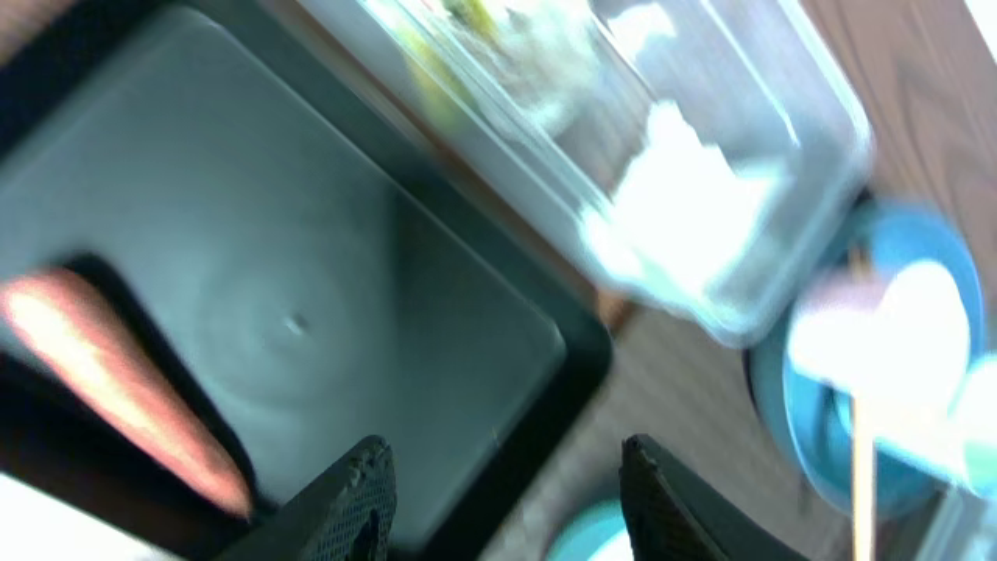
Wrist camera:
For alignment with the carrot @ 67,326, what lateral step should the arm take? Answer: 166 millimeters left
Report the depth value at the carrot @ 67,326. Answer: about 191 millimeters
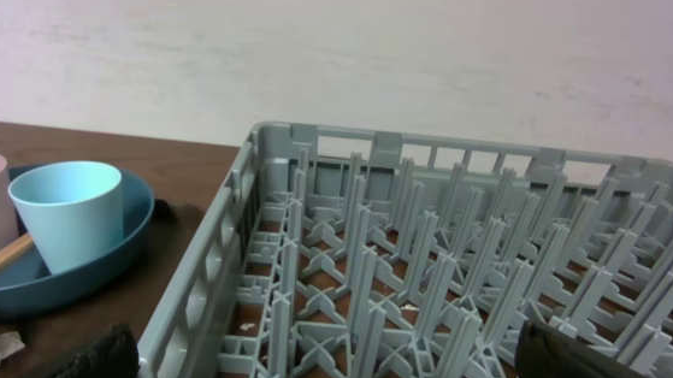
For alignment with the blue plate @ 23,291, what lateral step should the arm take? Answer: 200 millimeters left
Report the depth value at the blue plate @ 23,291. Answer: about 262 millimeters
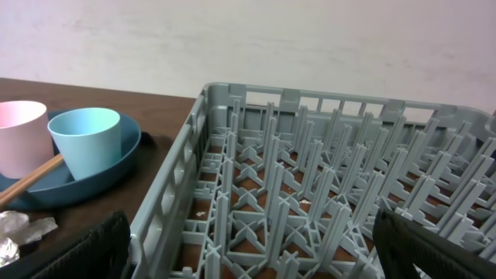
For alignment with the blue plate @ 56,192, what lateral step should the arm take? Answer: 201 millimeters left
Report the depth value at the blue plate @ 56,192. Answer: about 263 millimeters
